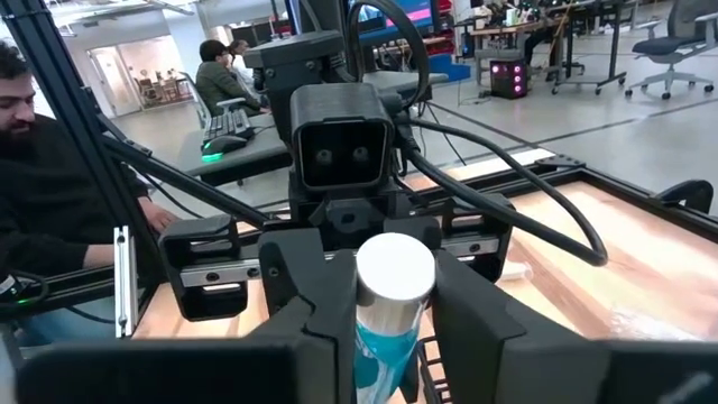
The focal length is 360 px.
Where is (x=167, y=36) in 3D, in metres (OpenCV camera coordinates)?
(-2.364, -2.065, 4.479)

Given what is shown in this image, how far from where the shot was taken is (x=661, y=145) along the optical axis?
2.700 m

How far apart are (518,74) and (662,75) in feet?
4.678

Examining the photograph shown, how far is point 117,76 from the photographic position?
4.518 meters

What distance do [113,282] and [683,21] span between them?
484.6cm

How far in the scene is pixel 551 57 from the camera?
4.585 m

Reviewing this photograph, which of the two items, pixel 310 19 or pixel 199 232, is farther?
pixel 310 19

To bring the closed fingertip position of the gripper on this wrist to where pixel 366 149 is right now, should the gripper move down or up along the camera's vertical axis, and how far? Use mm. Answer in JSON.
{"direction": "up", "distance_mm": 46}

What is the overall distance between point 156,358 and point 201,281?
15.8 centimetres

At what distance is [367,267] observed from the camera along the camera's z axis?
0.099 m

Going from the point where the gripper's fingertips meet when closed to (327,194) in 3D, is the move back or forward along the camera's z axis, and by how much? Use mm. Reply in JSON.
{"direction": "forward", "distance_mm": 85}

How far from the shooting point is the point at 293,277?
15.9 centimetres

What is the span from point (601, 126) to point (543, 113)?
718 mm

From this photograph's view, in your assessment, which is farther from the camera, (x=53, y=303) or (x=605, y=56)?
(x=605, y=56)

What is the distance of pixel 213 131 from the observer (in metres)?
1.130

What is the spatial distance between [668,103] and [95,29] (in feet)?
20.665

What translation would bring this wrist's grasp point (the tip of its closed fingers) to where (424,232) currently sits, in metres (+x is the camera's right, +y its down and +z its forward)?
(0.021, -0.004, 0.064)

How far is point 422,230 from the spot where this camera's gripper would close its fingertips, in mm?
68

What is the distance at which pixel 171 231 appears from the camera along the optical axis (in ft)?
0.564

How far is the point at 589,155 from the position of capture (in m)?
2.771

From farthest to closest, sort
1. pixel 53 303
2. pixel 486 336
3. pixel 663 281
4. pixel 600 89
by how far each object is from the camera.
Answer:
pixel 600 89, pixel 53 303, pixel 663 281, pixel 486 336

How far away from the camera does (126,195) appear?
509 millimetres

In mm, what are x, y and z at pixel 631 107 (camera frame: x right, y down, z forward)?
(2668, -940, 3534)

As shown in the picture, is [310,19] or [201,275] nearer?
[201,275]

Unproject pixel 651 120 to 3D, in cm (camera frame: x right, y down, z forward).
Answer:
(256.7, -72.4, 316.6)

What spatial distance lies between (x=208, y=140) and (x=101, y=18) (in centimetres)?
470.1

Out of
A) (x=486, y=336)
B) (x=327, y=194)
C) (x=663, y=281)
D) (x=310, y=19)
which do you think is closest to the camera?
(x=486, y=336)
